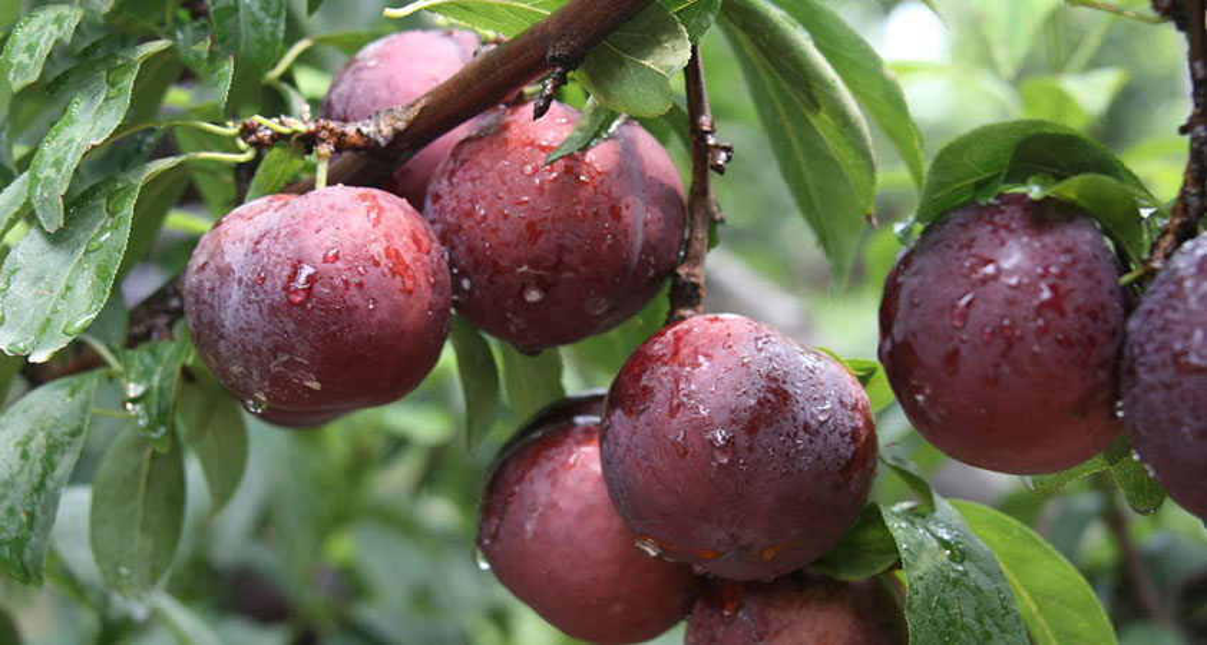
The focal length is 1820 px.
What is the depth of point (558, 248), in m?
0.372
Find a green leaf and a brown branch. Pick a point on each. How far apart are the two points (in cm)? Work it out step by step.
Green leaf: pixel (1012, 164), depth: about 34.7 cm
Brown branch: pixel (698, 195), depth: about 39.2 cm
Offset in the image plane: about 5.8 cm
Depth offset = 39.2 - 34.7 = 4.5 cm
Straight-line distance = sqrt(offset in the image plane^2 + depth offset^2) = sqrt(5.8^2 + 4.5^2) = 7.3 cm
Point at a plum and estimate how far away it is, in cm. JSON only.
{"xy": [1007, 336], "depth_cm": 32.3}
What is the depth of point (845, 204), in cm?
44.2
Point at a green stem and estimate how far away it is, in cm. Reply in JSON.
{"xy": [222, 156], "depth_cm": 39.3}
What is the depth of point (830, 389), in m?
0.359
